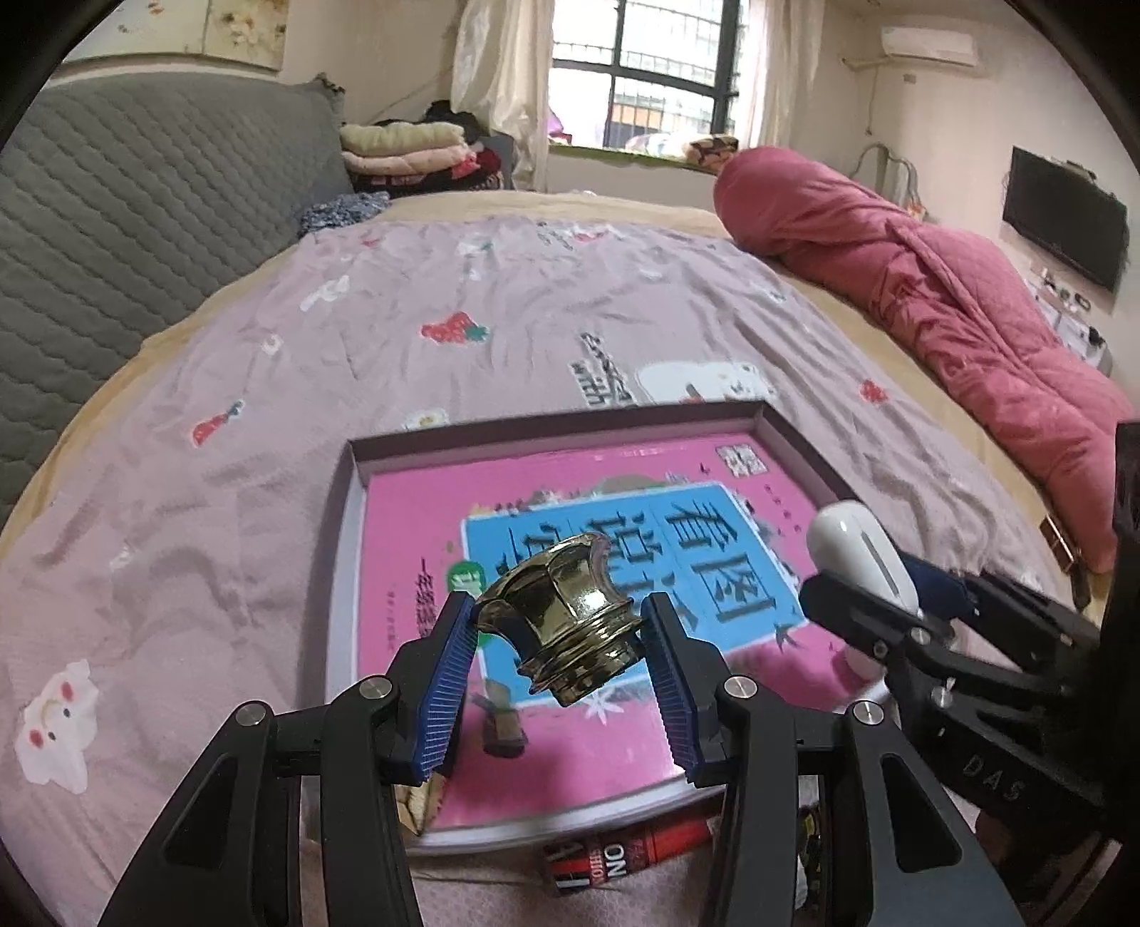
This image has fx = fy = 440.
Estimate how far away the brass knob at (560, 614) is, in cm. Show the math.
Physical span ≈ 3.6 cm
Edges: (527, 559), (603, 685)
Span in the image = √((603 - 527)² + (685 - 559)²) = 147 px
Distance = focal length · physical span / span in the image = 440 · 3.6 / 147 = 10.8 cm
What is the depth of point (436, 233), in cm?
71.3
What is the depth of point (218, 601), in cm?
18.7
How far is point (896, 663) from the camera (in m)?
0.094
